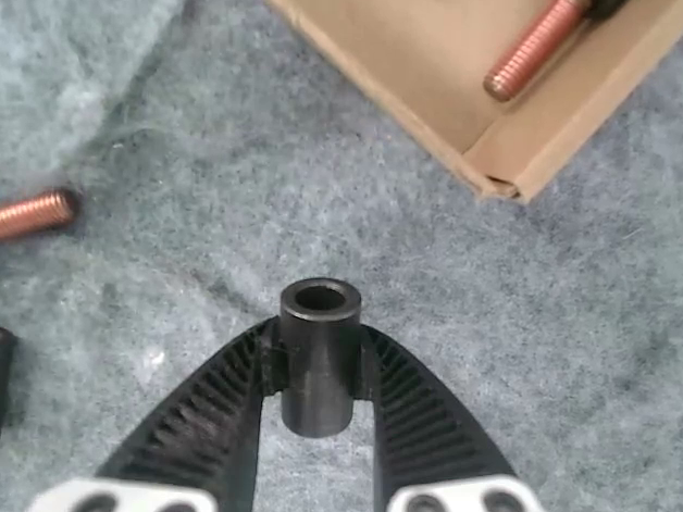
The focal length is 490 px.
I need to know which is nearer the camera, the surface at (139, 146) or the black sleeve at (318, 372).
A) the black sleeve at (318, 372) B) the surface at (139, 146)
A) the black sleeve at (318, 372)
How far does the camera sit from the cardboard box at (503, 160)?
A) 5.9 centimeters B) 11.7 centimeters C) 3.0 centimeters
B) 11.7 centimeters
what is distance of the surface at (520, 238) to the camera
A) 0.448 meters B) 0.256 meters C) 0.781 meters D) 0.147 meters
D) 0.147 meters
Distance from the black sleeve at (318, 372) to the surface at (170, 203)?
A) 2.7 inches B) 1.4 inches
A) 2.7 inches
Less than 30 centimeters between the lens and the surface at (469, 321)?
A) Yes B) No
A) Yes
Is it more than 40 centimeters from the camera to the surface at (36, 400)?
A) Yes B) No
B) No
